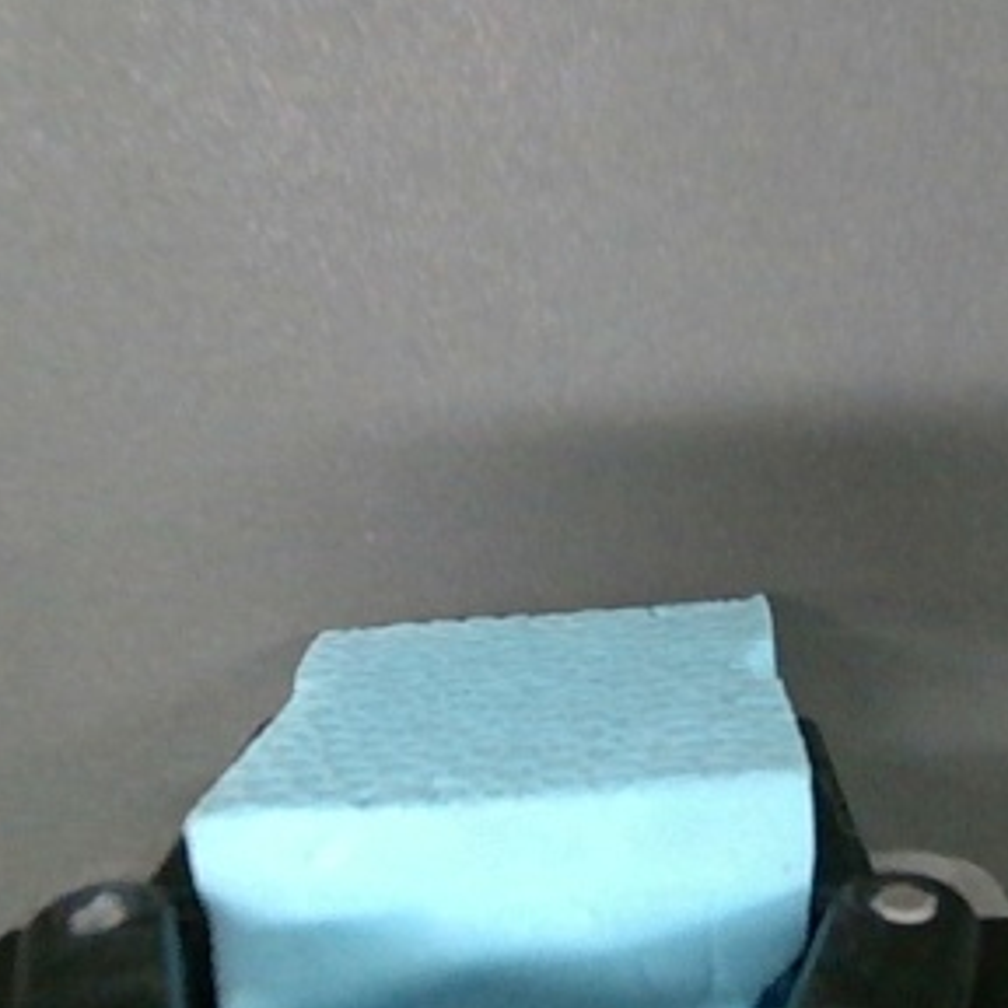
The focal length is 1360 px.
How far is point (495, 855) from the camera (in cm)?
11.6
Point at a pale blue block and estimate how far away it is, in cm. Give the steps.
Position in the image: (502, 869)
Opposite edges: (210, 916), (810, 871)
Size in the image = √((810 − 210)² + (916 − 871)²) = 602 px
Actual size ≈ 5.2 cm
Distance = focal length × actual size ÷ size in the image = 1360 × 5.2 ÷ 602 = 11.7 cm
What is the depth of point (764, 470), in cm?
17.4
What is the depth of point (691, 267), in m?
0.17
